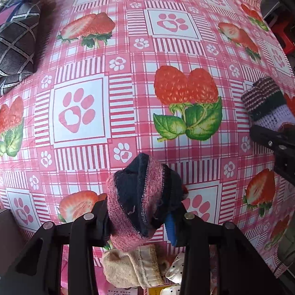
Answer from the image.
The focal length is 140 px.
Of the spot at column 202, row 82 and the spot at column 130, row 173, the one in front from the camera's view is the spot at column 130, row 173.
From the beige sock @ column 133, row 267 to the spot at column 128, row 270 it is 0.7 centimetres.
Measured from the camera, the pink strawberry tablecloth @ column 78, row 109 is 12.9 centimetres away.
